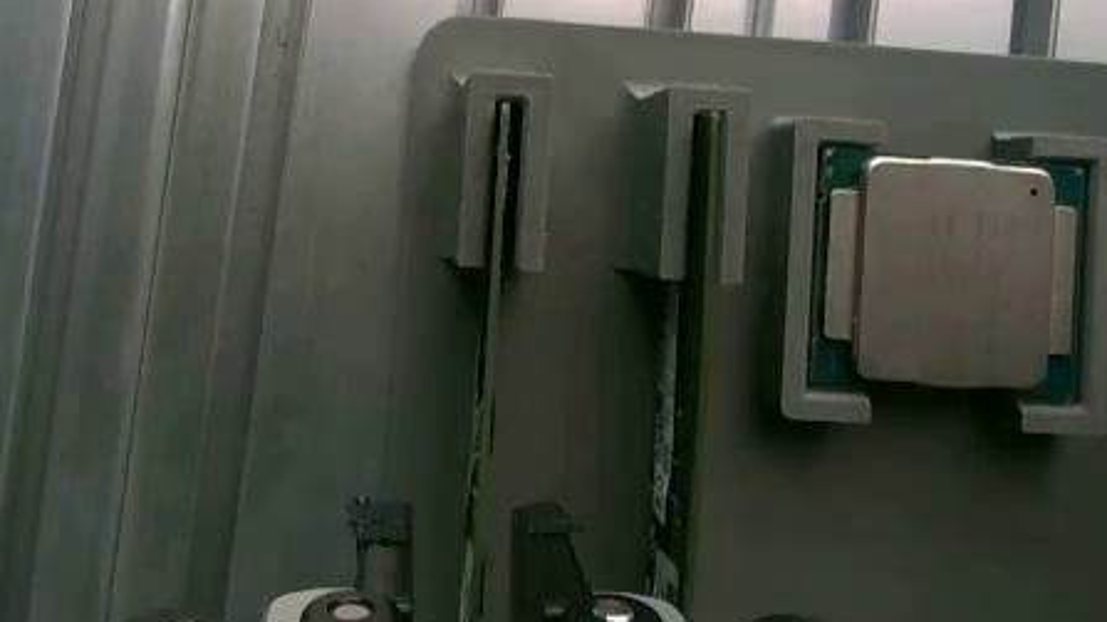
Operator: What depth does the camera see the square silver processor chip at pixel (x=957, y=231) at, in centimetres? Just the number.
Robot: 18.5
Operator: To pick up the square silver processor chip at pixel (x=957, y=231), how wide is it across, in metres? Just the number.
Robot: 0.038
